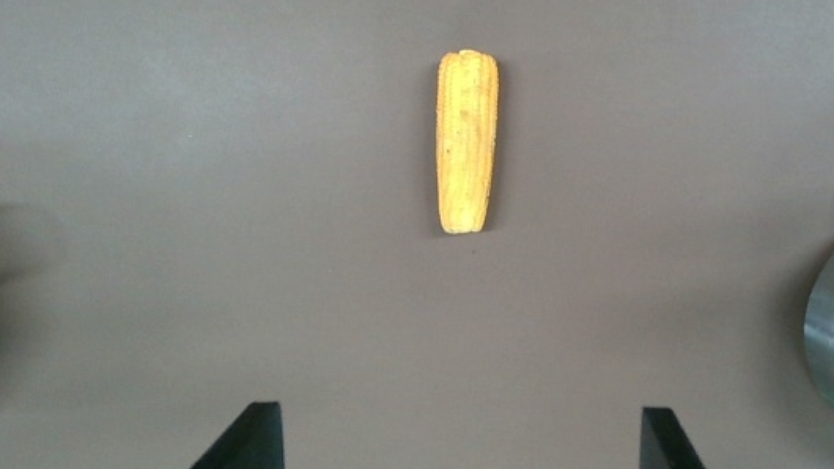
On the wrist cam picture, the corn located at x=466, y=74 is away from where the fingers aim, vertically, by 12.2 centimetres up.
To bring the tool in line with the corn, nudge it left.
In the gripper's forward direction, the gap from the tips to the corn measures 35.5 centimetres.
